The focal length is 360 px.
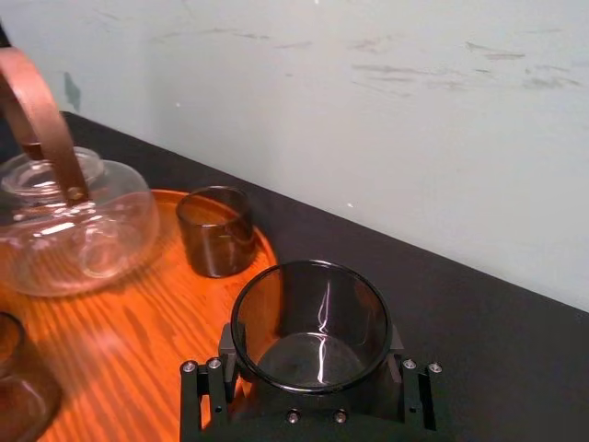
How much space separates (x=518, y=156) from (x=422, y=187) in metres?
0.086

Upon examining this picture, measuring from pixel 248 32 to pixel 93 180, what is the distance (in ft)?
0.762

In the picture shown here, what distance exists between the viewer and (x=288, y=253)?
36.6 cm

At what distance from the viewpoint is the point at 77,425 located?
220 mm

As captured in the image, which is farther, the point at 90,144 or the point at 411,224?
the point at 90,144

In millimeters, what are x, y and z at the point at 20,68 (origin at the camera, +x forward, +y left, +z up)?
(238, 182, 105)

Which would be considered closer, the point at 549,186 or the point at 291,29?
the point at 549,186

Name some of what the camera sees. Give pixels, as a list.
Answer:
- smoky dark glass (310, 324)

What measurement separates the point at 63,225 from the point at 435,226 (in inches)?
12.99

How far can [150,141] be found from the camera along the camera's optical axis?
24.53 inches

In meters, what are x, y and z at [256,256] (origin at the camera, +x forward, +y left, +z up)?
(0.348, 0.039, -0.029)

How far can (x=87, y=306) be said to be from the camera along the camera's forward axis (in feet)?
0.992

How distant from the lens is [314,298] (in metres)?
0.195

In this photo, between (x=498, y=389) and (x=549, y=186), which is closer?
(x=498, y=389)

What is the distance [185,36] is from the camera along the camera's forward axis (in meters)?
0.461

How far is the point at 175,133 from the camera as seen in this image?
0.569m

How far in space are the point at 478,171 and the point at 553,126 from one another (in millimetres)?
63

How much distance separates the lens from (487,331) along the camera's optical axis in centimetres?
28.3
